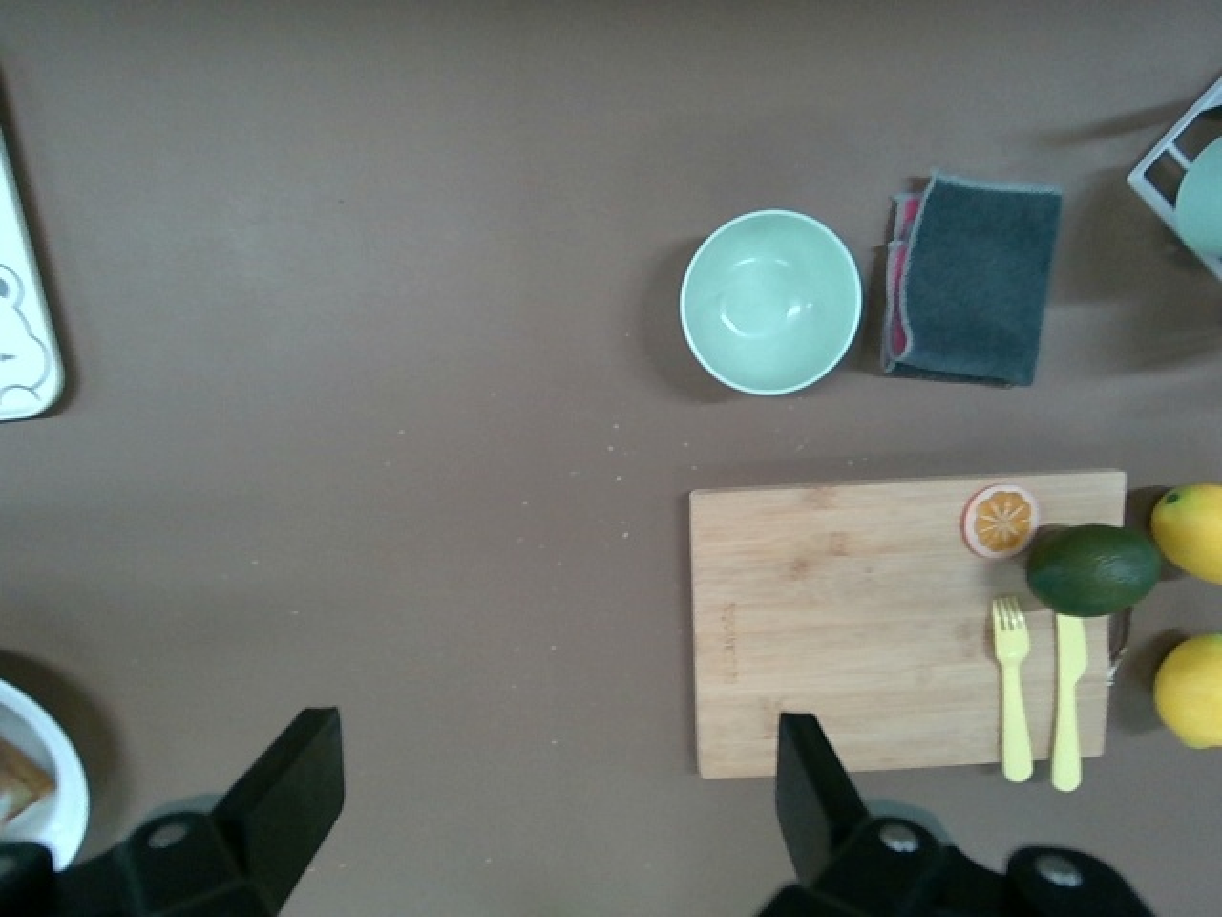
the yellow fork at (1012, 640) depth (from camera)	561 millimeters
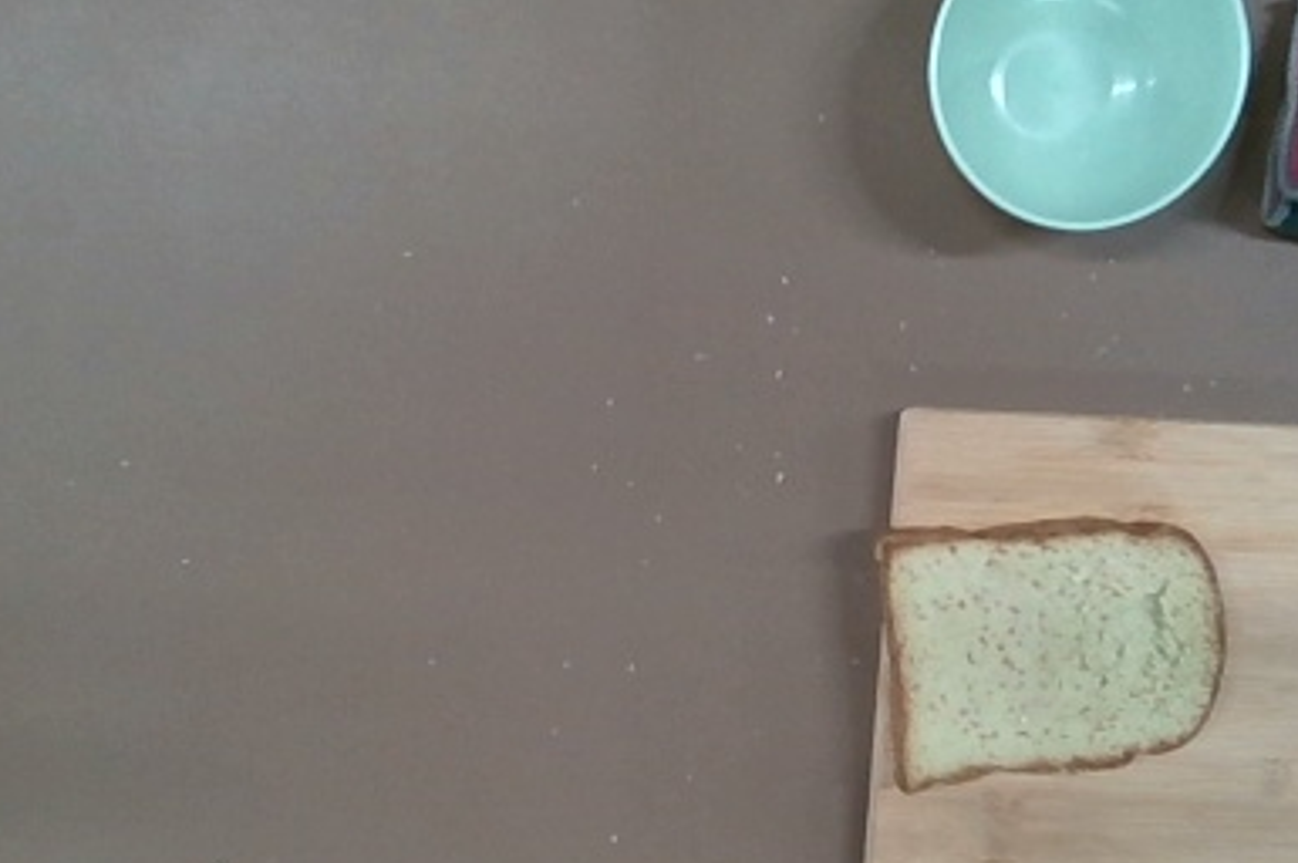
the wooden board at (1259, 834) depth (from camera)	584 millimeters
